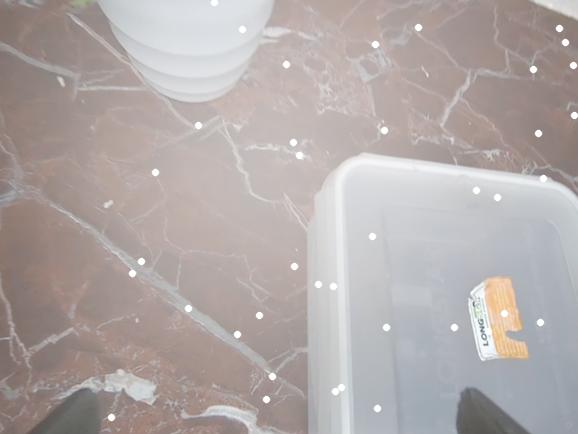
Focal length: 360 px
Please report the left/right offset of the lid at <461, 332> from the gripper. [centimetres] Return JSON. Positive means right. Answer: {"right_cm": 9}
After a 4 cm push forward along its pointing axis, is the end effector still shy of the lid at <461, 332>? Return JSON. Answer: {"estimate": true}
